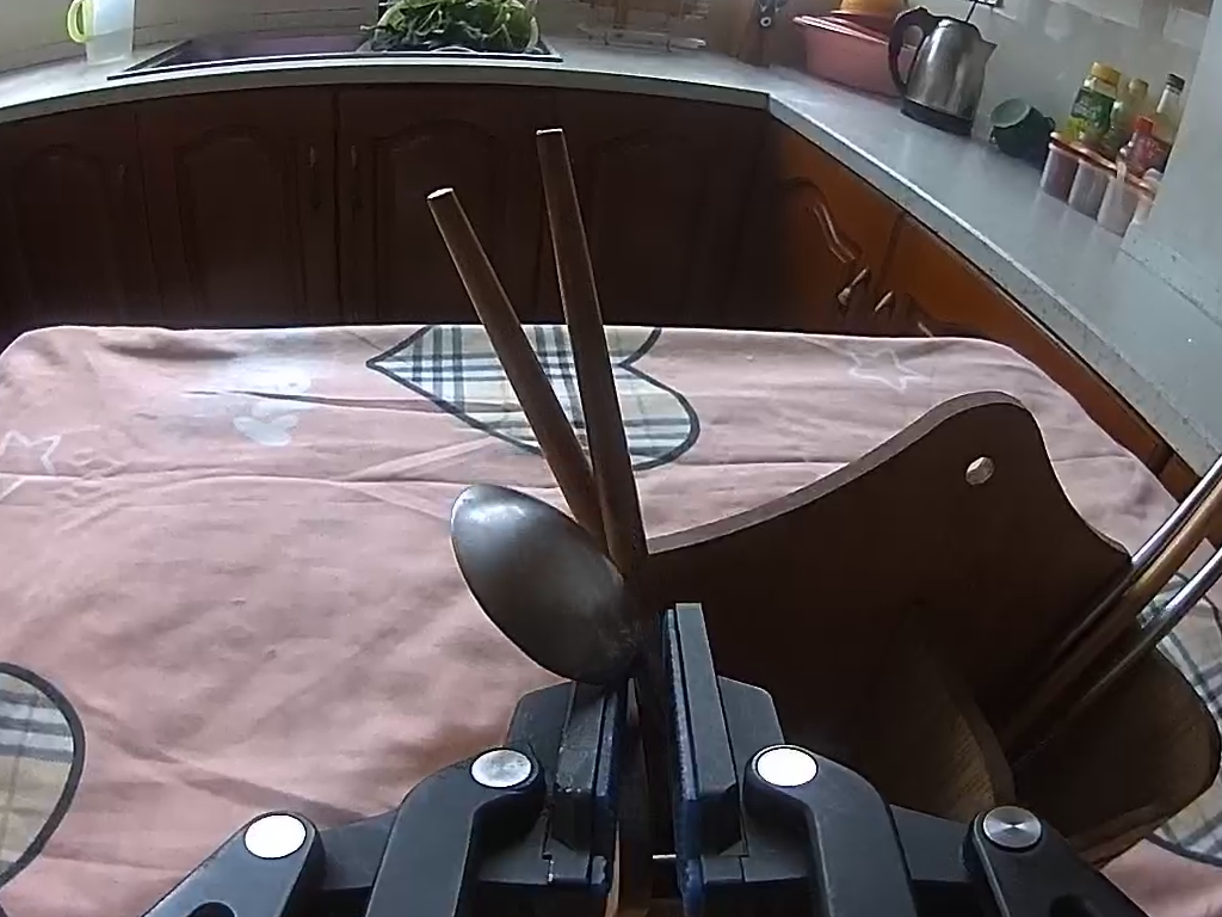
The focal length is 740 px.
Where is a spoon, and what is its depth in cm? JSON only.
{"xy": [534, 570], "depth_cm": 10.0}
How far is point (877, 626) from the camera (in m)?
0.153
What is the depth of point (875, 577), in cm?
14.6
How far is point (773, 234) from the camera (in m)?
1.141
